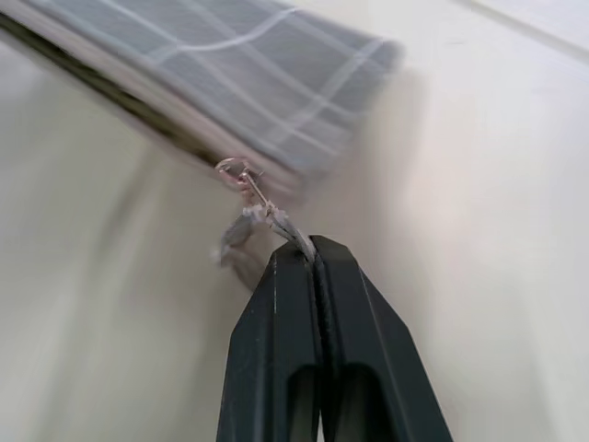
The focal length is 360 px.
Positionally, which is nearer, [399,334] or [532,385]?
[399,334]

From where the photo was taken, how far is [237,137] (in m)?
0.099

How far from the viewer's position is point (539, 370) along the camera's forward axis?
0.102 metres

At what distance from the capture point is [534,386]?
0.326 feet

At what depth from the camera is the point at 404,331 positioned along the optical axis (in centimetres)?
6.3

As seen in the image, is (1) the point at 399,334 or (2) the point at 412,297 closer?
(1) the point at 399,334

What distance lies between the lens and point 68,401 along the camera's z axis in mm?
107

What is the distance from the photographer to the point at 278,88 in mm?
120

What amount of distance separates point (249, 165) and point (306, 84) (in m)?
0.048

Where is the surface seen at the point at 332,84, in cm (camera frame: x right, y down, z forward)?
(1.6, -5.0, 13.4)

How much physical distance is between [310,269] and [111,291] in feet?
0.277

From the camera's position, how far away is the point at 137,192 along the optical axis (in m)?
0.139

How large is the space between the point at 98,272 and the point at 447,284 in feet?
0.397

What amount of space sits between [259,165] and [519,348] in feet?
0.302

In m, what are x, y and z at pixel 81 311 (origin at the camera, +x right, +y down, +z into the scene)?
(-0.071, 0.031, 0.124)

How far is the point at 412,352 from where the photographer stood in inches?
2.37

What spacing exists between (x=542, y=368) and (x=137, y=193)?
0.477 ft

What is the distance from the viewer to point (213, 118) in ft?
0.329

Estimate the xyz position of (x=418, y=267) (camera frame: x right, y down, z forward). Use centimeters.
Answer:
(4.2, 1.5, 11.9)

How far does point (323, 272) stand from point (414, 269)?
0.059 m
